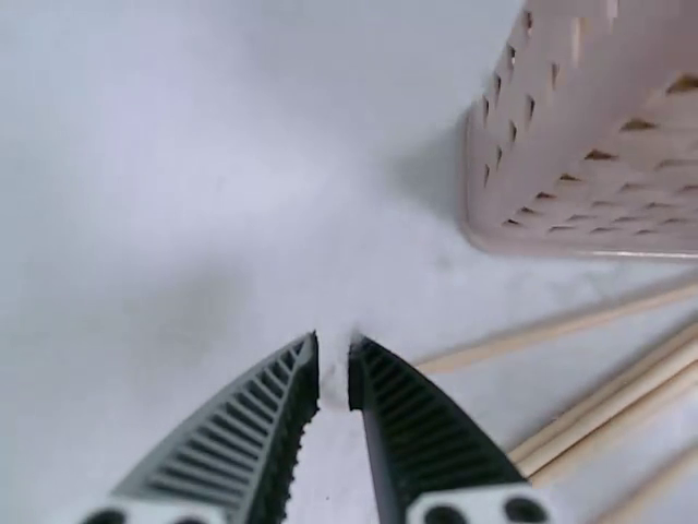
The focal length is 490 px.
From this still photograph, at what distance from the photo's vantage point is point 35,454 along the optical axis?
0.191 metres

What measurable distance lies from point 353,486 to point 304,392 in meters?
0.092

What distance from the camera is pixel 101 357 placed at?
0.198 metres

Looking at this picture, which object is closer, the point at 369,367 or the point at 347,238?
the point at 369,367

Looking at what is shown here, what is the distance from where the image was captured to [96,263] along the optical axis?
0.671ft

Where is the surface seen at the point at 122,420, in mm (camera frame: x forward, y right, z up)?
(193, -88, -61)

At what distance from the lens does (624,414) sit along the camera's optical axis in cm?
19.1

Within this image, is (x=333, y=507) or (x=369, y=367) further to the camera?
(x=333, y=507)

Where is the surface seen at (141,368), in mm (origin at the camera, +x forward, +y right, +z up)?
(197, -82, -41)

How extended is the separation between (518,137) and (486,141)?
0.032 meters

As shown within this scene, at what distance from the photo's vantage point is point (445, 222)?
0.204 m

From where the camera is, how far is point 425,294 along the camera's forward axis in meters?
0.199

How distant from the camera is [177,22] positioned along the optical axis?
0.224m

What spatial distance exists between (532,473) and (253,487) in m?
0.143

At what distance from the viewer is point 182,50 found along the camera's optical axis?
0.221m

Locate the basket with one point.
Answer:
(589, 142)

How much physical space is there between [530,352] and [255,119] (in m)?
0.150
